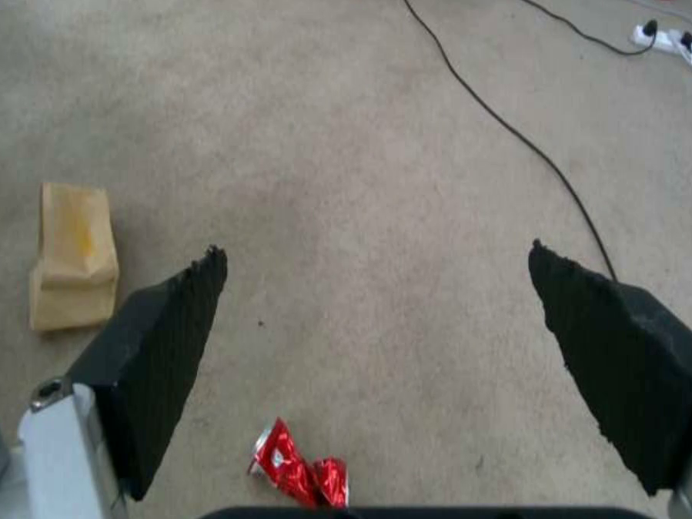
[request] Looking at this photo, what's the depth of the paper bag seen at [72, 254]?
[reply] 46.3cm.
[request] Estimate the distance between the camera and point [252, 296].
[reply] 54.1cm.
[request] How far from the camera would you say the wrapper seen at [300, 470] is?
[reply] 38.7cm.
[request] Tell me the distance from the camera to point [591, 168].
[reply] 83.6cm.
[request] Of the two, point [437, 172] and point [433, 235], which is closest to the camera?
[reply] Point [433, 235].
[request] Compute the depth of point [299, 213] in camera coordinates.
[reply] 64.2cm.
